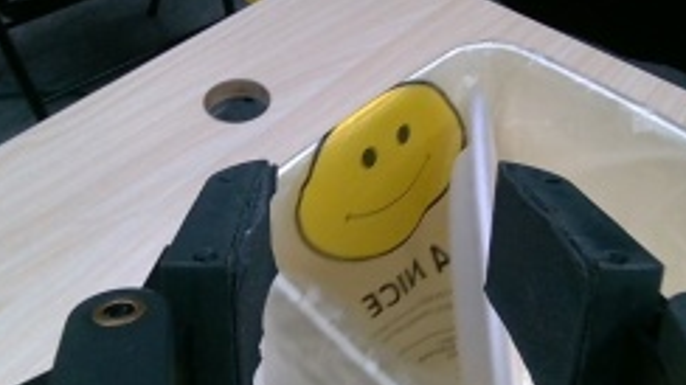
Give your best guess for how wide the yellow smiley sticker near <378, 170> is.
I'd say 0.086 metres.
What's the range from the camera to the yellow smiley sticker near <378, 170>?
Close to 0.241 metres.
